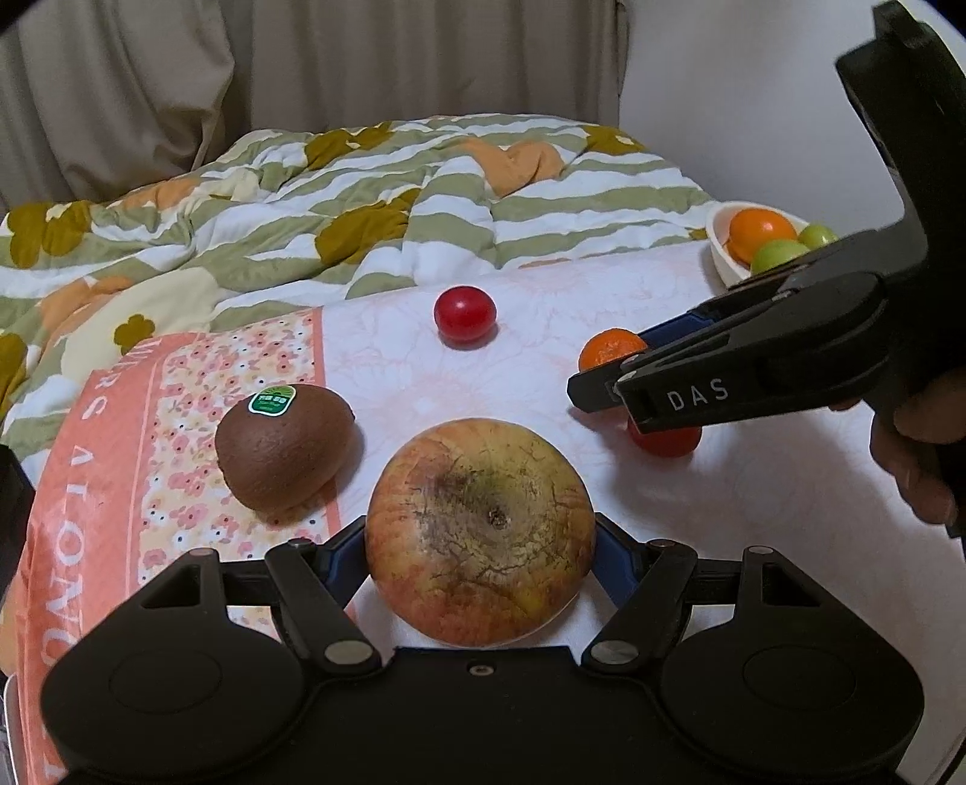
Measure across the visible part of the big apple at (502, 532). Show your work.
Physical size: about 6.4 cm
Edges: (365, 532), (596, 532)
Size in the image = 596 - 365 = 231 px
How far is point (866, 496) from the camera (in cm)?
18.5
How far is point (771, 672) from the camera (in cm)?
4.8
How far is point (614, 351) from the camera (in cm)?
19.8
